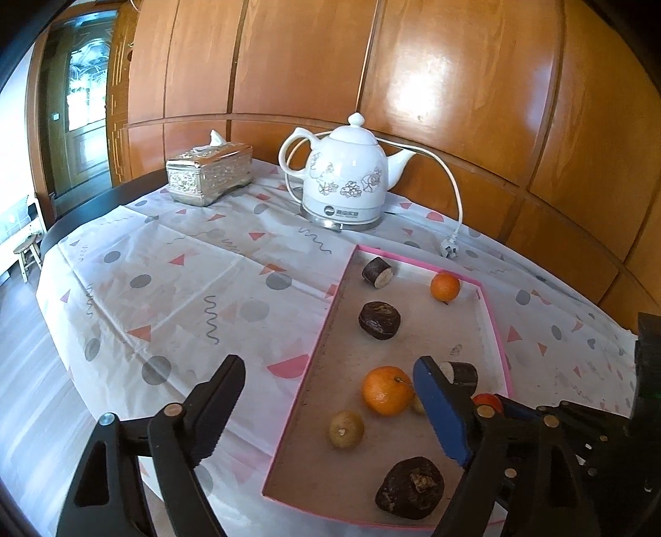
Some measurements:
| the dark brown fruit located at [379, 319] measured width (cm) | 4.0 |
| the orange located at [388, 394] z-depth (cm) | 16.9 |
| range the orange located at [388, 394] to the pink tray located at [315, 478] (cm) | 8.1 |
